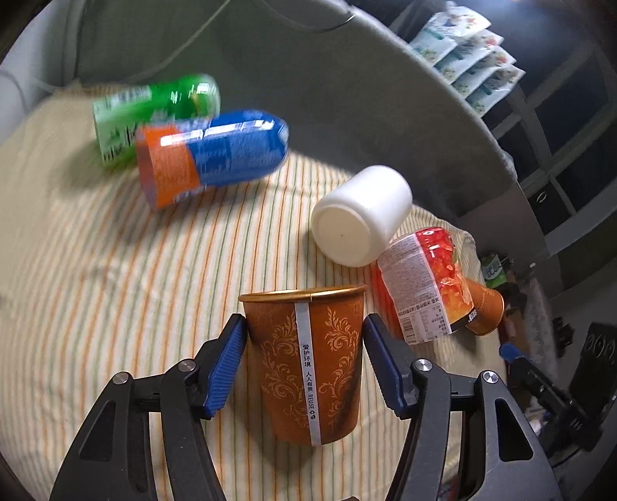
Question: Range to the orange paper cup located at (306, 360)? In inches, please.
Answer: 3.8 in from the camera.

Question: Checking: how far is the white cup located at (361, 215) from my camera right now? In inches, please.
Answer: Close to 7.1 in.

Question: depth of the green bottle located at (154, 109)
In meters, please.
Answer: About 0.141 m.

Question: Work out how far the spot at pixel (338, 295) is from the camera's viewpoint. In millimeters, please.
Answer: Roughly 100 mm.

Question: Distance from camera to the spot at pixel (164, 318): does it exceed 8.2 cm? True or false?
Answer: true

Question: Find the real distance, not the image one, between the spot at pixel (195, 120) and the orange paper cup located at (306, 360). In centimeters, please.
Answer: About 17.6 cm, straight-line.

